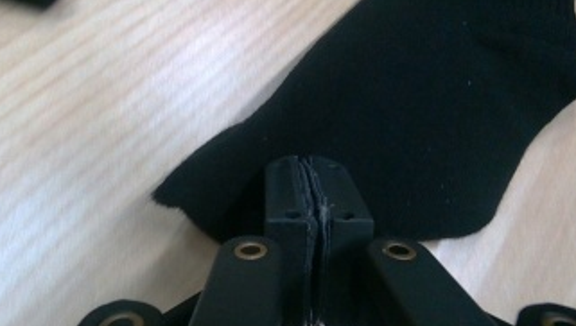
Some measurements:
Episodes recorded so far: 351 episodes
Prompt: Pixel (261, 113) from the sock at (424, 97), distance (cm)? Number only.
Response: 5.4

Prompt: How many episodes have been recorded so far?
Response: 351 episodes have been recorded so far.

Prompt: Estimate the distance between the camera and the sock at (424, 97). Give it in cm. Number only.
Response: 13.0

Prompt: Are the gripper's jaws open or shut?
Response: The gripper's jaws are shut, or very nearly so.

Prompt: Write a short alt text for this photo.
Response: A robot gripper reaches toward a black sock on a light wooden surface.

Prompt: What's the range from the camera to pixel (261, 113) (cm)? Number only.
Response: 12.1

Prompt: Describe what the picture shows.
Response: A black gripper with its two fingers together is in front of a dark sock lying on a pale wood-grain surface.

